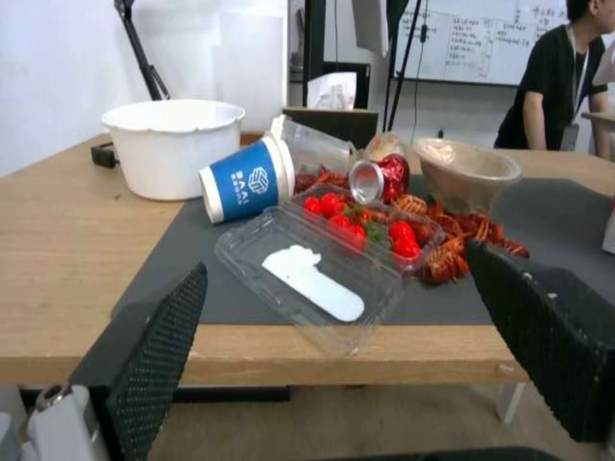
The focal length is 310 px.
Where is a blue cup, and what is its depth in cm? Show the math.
Position in the image: (253, 180)
Endpoints: (204, 202), (291, 159)
Size in the image = sqrt((291 - 204)**2 + (202 - 159)**2) = 97 px
Real size ~ 12.2 cm
Distance from the camera = focal length * real size / size in the image = 310 * 12.2 / 97 = 39.0 cm
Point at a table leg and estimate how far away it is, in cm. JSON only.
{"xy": [509, 397], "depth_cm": 107.0}
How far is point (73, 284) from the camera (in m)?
0.300
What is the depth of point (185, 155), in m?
0.443
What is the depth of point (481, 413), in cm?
112.5
